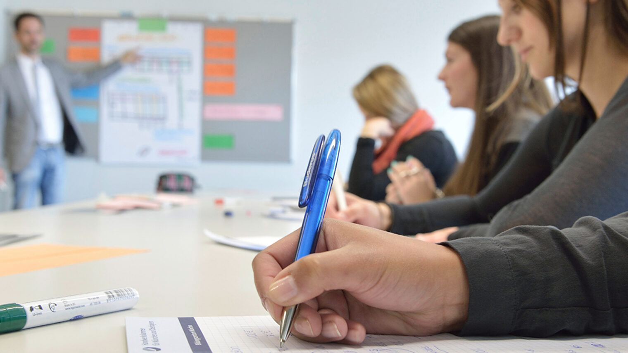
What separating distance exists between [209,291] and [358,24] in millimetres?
3420

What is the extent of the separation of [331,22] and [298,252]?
353 centimetres

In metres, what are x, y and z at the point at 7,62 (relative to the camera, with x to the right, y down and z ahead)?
(-2.10, -0.78, 3.55)

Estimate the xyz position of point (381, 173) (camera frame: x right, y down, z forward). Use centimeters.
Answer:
(27, -1, 209)

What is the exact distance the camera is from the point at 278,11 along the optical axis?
12.1 feet

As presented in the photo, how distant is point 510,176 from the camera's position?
1068 mm

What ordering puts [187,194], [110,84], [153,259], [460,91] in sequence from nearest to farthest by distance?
1. [153,259]
2. [460,91]
3. [187,194]
4. [110,84]

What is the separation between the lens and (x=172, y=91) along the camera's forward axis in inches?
145

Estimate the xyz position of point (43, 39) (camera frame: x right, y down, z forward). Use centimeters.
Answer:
(-191, -97, 366)

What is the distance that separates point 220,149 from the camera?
12.2ft

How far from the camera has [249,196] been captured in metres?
2.14

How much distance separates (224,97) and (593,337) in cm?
348

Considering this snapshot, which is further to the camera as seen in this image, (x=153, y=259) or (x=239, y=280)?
(x=153, y=259)

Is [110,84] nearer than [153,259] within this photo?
No

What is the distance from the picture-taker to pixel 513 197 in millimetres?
1073

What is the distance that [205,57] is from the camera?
369 cm

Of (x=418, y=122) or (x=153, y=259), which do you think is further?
(x=418, y=122)

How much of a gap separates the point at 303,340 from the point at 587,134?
44 cm

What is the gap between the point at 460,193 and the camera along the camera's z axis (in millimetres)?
1446

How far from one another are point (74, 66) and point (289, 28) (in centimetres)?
154

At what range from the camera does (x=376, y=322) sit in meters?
0.39

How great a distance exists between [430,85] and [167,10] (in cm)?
195

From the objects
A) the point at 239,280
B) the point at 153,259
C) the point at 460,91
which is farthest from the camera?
the point at 460,91
